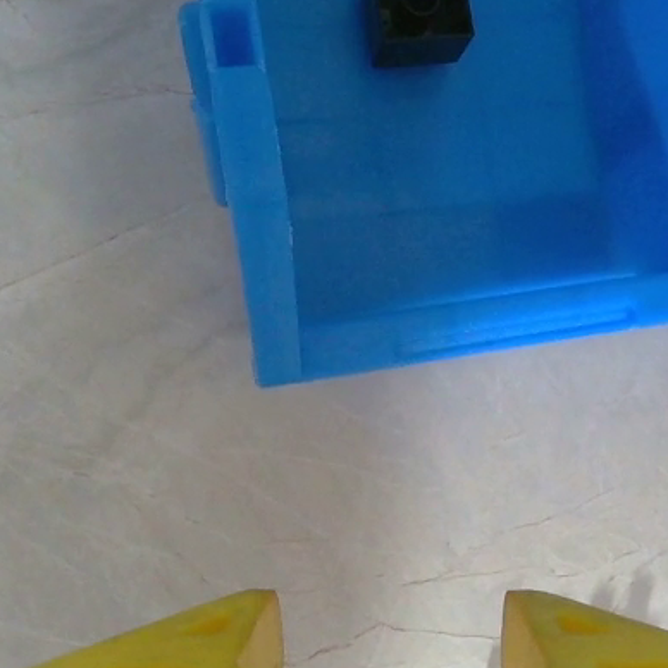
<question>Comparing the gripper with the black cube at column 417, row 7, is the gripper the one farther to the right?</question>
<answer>Nope.</answer>
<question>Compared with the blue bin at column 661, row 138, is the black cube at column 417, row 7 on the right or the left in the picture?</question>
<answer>left</answer>
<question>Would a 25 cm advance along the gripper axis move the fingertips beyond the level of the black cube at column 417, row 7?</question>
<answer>Yep.</answer>
